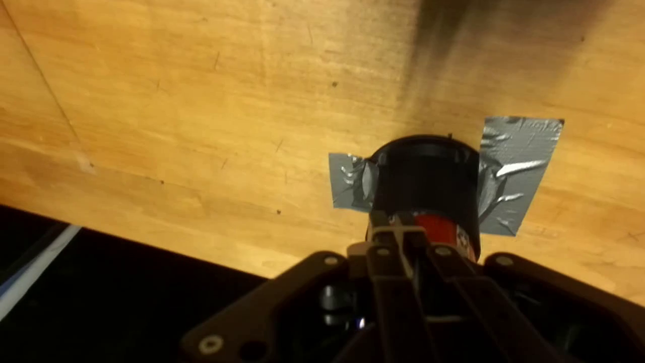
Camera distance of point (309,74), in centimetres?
About 27.4 centimetres.
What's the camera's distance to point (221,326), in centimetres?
About 8.3 centimetres.
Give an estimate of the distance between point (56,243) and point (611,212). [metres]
About 0.911 metres.
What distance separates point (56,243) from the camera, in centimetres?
About 75.9 centimetres.
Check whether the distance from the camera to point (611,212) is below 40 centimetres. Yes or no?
Yes.
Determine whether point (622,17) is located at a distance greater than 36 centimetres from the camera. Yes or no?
No.
